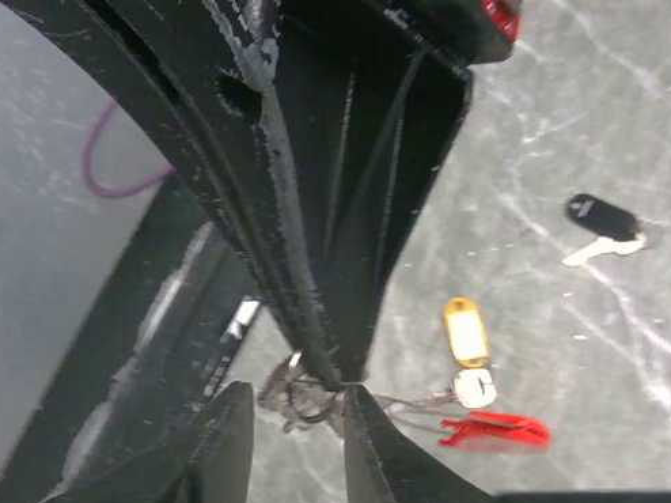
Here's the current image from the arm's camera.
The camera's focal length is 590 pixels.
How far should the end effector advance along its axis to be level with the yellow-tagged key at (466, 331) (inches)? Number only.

6.7

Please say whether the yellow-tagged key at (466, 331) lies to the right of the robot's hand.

yep

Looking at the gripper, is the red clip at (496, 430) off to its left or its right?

right

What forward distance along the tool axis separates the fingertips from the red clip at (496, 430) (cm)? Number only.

11.2

